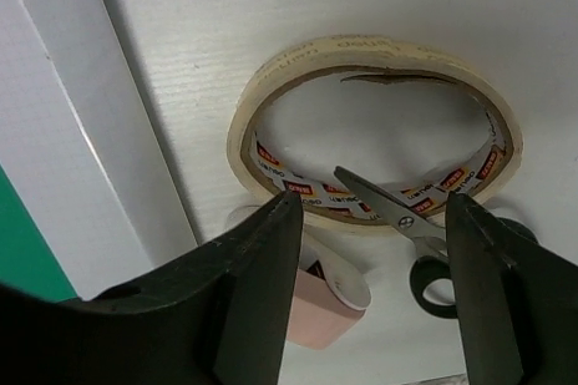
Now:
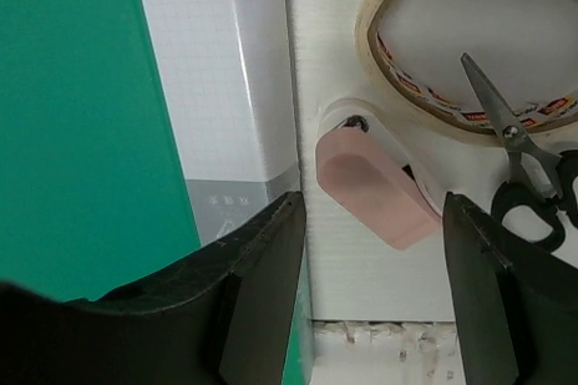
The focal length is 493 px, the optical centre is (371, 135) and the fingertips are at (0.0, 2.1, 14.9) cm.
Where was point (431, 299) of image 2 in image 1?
[377, 370]
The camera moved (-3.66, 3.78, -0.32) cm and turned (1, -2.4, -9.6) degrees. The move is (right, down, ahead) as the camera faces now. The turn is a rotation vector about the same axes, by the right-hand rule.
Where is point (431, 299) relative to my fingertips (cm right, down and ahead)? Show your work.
In image 1: (377, 370)
Lens distortion: small
With the camera's turn undone = (377, 370) rotated by (-1, 2.4, 9.6) degrees = (357, 380)
Parallax in y = 380 − 299 = 81 px
Pixels from centre = 380 − 135 = 245 px
Depth = (focal length × move down − pixels from centre × move ahead) / parallax = (493 × 3.78 − 245 × (-0.32)) / 81 = (1863.54 − (-78.4)) / 81 = 1941.94 / 81 = 24.0 cm
Right of the camera = (x − centre x) × depth / focal length = (431 − 371) × 24.0 / 493 = 2.9 cm
Down from the camera = (y − centre y) × depth / focal length = (299 − 135) × 24.0 / 493 = 8.0 cm
Offset = (right, down, depth) − fingertips = (2.9, 8.0, 24.0) − (0.0, 2.1, 14.9) = (2.9, 5.9, 9.1) cm
Would the fingertips close on that exact spot? no
